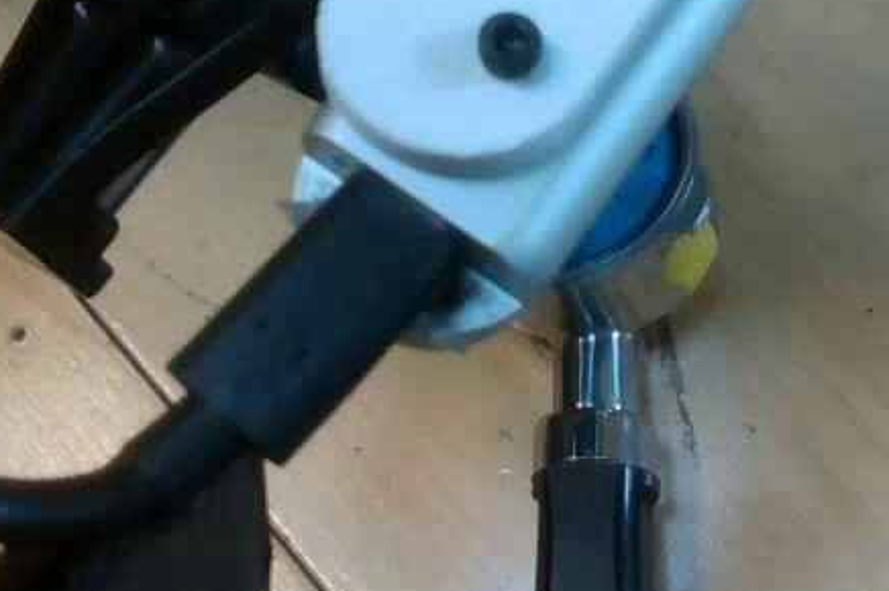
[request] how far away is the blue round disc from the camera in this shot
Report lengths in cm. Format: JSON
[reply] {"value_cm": 24.3}
